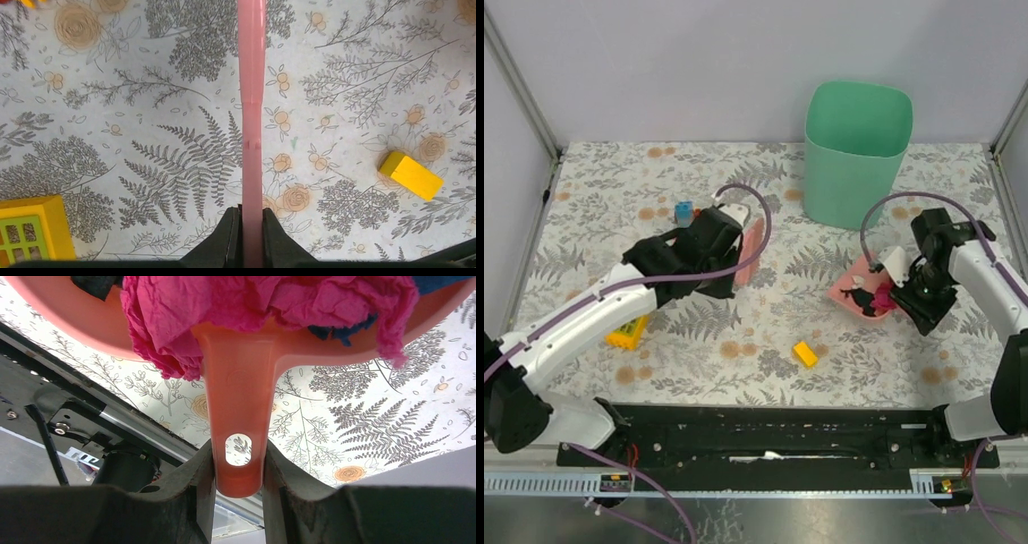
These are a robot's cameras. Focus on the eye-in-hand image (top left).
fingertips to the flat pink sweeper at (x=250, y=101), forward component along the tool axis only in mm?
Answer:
14 millimeters
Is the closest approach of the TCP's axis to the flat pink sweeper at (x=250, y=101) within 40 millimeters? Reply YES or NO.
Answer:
NO
